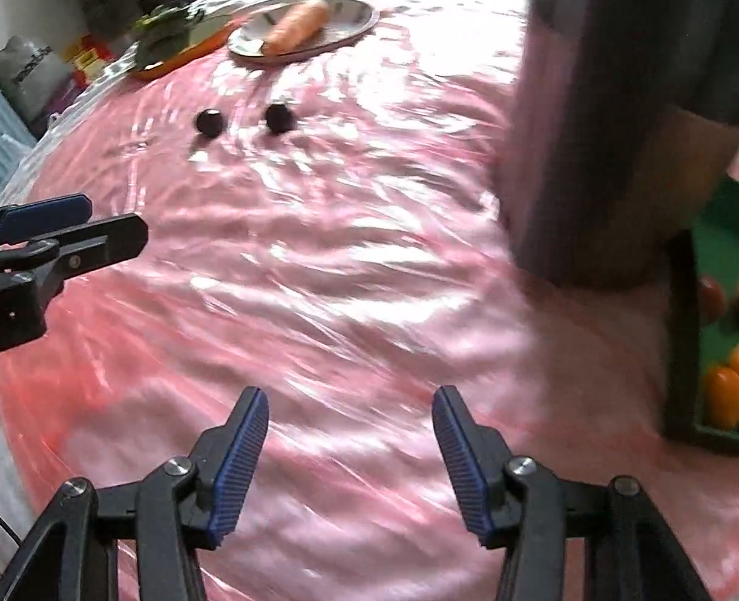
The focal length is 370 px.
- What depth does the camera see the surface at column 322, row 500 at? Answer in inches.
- The depth is 5.7 inches.
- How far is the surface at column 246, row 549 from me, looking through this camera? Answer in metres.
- The surface at column 246, row 549 sits about 0.132 metres away.
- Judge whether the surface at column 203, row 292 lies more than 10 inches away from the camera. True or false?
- False
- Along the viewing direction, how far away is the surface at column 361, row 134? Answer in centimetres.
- 25.9 centimetres.
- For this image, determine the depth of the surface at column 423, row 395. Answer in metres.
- It's 0.172 metres away.
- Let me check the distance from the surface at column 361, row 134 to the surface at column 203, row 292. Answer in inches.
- About 6.3 inches, straight-line.
